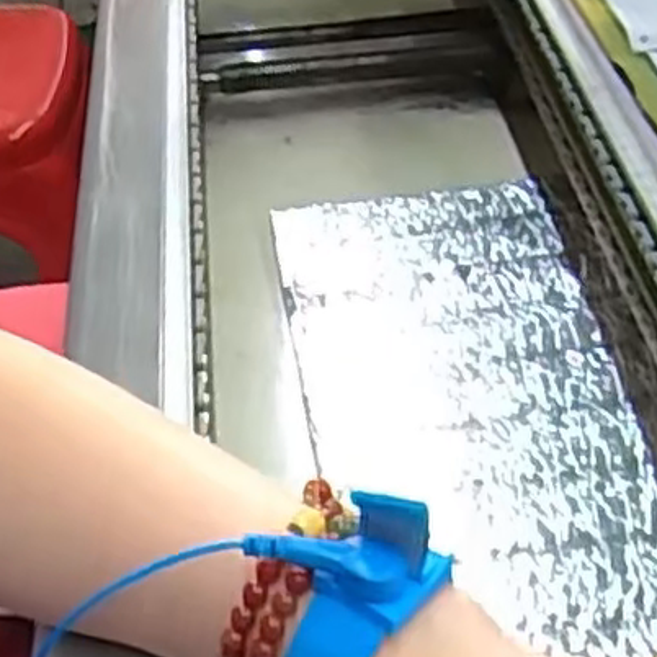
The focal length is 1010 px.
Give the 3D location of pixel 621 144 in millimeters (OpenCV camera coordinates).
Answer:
(129, -82, 448)

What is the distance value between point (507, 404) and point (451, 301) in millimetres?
72

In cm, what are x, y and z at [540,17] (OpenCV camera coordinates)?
(11.2, -16.5, 52.9)

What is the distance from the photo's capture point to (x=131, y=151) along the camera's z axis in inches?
17.84

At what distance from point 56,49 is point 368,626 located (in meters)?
0.96

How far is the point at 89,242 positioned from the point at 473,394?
194 millimetres

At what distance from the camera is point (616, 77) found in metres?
0.47

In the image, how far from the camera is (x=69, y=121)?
0.98 meters

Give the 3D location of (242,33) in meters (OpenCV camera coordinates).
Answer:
(-0.057, -0.197, 0.657)

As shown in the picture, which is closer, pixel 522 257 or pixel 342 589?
pixel 342 589

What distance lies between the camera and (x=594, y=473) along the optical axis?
17.95 inches

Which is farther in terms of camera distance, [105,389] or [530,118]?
[530,118]

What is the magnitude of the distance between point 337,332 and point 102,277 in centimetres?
15.7

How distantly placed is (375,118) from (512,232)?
0.15 metres

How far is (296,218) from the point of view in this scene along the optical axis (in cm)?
56.7

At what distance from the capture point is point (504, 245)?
1.813 feet

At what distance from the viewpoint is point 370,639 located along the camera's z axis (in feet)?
0.79

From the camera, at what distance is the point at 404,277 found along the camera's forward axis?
0.54 metres

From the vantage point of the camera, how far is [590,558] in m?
0.43

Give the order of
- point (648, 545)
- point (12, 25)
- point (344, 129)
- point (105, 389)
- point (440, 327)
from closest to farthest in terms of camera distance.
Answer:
1. point (105, 389)
2. point (648, 545)
3. point (440, 327)
4. point (344, 129)
5. point (12, 25)

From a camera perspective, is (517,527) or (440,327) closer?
(517,527)

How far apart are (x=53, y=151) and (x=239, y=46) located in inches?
14.85

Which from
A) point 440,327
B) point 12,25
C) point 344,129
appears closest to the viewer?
point 440,327
